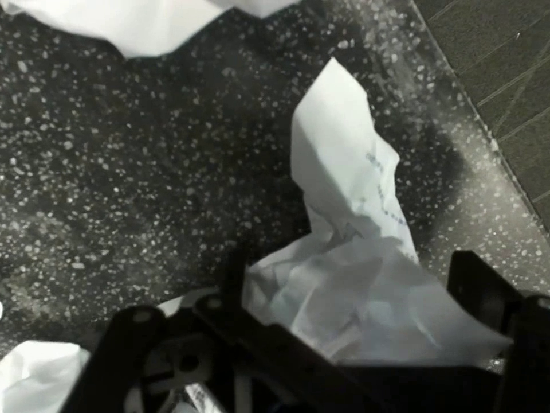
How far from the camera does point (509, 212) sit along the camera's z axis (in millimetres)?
172

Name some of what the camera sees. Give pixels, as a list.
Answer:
- tissue (362, 276)

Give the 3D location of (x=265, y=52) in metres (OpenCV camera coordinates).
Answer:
(-0.003, -0.055, 0.149)

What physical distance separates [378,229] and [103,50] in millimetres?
121

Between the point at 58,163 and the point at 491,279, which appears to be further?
the point at 58,163

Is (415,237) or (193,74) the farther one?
(415,237)

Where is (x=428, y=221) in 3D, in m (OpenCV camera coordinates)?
(0.063, 0.006, 0.174)

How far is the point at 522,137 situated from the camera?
1.019m

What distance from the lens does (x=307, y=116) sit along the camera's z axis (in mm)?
155

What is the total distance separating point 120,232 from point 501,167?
15.8 cm

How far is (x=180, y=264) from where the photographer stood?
18.6cm

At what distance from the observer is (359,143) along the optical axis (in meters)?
0.157

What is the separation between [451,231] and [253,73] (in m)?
0.103

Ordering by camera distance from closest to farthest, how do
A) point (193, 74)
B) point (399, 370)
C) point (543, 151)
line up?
point (399, 370)
point (193, 74)
point (543, 151)

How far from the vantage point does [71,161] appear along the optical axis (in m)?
0.168

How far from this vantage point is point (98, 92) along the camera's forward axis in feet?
0.514

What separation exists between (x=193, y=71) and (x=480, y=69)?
38.50 inches

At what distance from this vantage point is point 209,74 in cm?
15.3
